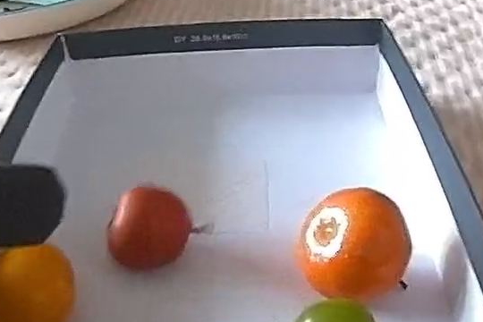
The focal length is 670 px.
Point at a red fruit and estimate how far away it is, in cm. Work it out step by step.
Pixel: (148, 227)
Edge pixels: (128, 270), (168, 190)
Size in the image = √((168 - 128)² + (270 - 190)²) = 89 px
Real size ≈ 3.3 cm
Depth = focal length × real size / size in the image = 670 × 3.3 / 89 = 24.8 cm
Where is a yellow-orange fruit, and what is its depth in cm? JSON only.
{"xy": [26, 292], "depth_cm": 21.3}
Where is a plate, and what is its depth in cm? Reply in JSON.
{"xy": [36, 16], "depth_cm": 40.5}
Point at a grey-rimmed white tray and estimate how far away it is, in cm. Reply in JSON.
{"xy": [430, 132], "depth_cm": 25.5}
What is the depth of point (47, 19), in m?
0.41
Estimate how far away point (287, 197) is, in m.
0.28
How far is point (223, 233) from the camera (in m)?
0.27
